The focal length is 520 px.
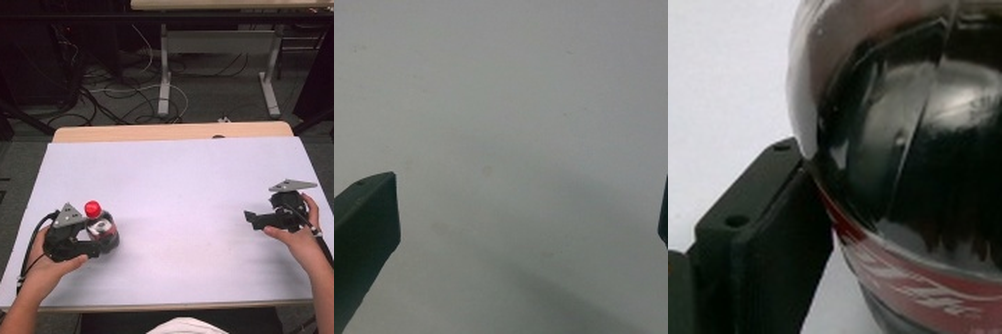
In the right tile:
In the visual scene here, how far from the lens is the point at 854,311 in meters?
0.169

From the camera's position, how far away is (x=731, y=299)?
0.261 feet

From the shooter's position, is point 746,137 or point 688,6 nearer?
point 746,137

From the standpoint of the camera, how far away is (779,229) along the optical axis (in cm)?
8.3

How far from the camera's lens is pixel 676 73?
0.227m

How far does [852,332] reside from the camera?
0.165m

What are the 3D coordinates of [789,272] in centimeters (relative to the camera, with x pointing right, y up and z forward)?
(-0.7, -1.7, 8.7)

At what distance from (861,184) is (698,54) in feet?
0.574

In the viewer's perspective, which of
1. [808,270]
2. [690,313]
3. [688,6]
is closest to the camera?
[690,313]

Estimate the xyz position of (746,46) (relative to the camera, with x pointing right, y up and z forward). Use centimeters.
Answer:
(-3.5, 5.0, 22.9)

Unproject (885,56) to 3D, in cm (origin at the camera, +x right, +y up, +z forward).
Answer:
(0.7, 1.5, 7.2)

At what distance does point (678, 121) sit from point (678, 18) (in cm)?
5.4

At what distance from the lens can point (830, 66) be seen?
0.078 metres

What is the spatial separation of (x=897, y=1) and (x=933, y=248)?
0.114 ft

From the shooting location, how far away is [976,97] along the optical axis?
6.5 cm

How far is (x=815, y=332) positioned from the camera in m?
0.168

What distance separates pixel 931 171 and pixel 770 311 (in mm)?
33

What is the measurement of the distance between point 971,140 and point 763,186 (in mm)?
39

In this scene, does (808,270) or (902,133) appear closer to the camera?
(902,133)

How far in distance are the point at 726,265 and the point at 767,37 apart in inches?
6.55

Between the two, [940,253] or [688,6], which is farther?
[688,6]

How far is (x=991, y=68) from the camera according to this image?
6.5cm

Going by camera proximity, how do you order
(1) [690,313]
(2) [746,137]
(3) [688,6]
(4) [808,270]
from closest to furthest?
(1) [690,313], (4) [808,270], (2) [746,137], (3) [688,6]
